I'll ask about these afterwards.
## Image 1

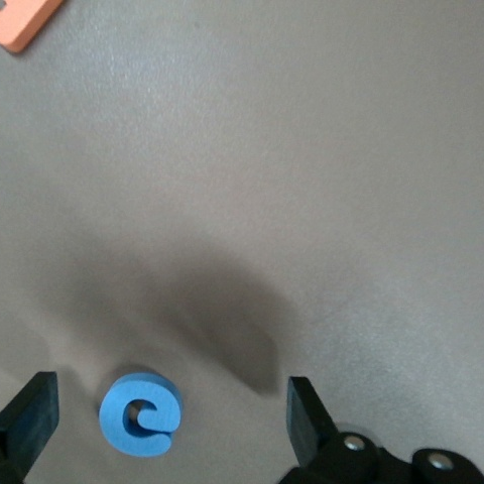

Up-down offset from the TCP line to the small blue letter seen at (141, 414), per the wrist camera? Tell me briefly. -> About 0.3 cm down.
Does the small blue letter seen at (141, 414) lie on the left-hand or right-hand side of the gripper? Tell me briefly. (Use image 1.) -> Left, that's it.
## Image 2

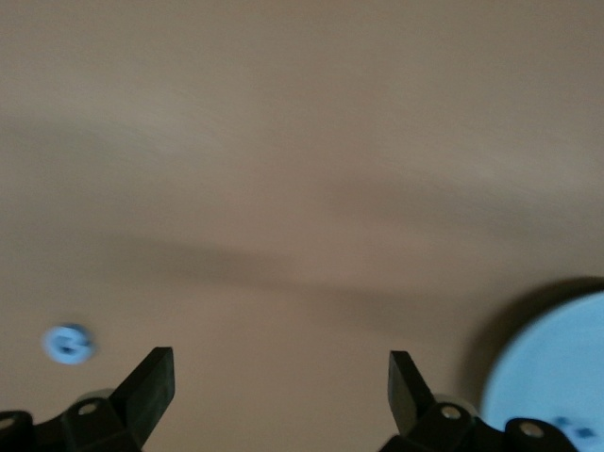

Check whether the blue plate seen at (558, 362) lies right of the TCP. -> Yep
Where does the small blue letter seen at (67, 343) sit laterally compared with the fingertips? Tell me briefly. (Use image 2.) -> 18.2 cm left, approximately.
